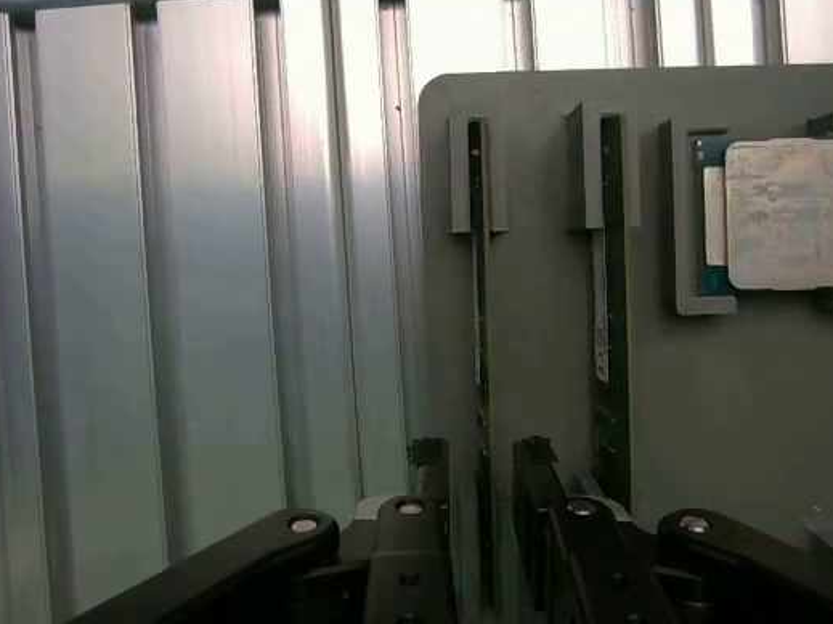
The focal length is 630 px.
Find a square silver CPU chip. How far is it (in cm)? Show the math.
Location: (800, 191)
Endpoints: (798, 138), (798, 289)
Size in the image = 289 - 138 = 151 px
True size ~ 4.3 cm
Depth = focal length * true size / size in the image = 630 * 4.3 / 151 = 17.9 cm
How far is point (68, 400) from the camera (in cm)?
20.5
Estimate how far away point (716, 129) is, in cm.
18.3
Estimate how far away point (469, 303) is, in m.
0.193
